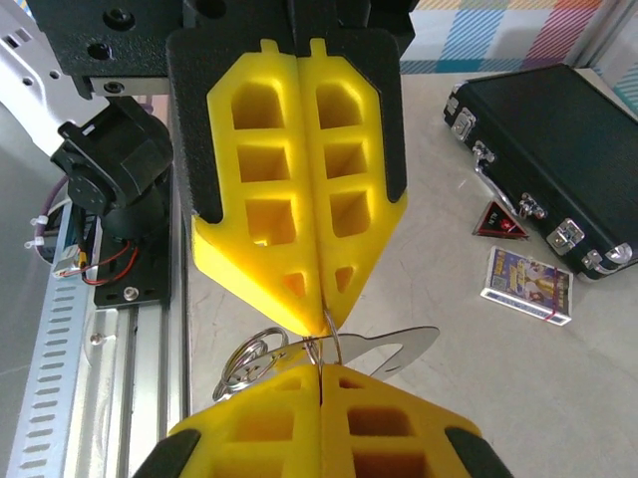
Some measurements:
<question>From the camera, how far is the point at column 124, row 310? Give it in centimeters.</question>
<answer>Somewhere near 38 centimeters.</answer>
<question>Does the point at column 448, row 41 or the point at column 561, row 306 sit farther from the camera?</question>
<answer>My answer is the point at column 448, row 41.</answer>
<question>distance camera the point at column 167, row 326
Give it in centimeters.</question>
<answer>The point at column 167, row 326 sits about 38 centimeters away.</answer>
<question>How long would a straight line from the point at column 167, row 326 to the point at column 448, row 41 be? Give it in centimeters.</question>
<answer>Somewhere around 64 centimeters.</answer>
<question>Tell me the distance from the viewpoint to the point at column 520, row 313. Give it in centimeters.</question>
<answer>Its depth is about 41 centimeters.</answer>
<question>What distance is the point at column 548, row 244 from the camera at? Give it in centimeters.</question>
<answer>The depth is 46 centimeters.</answer>
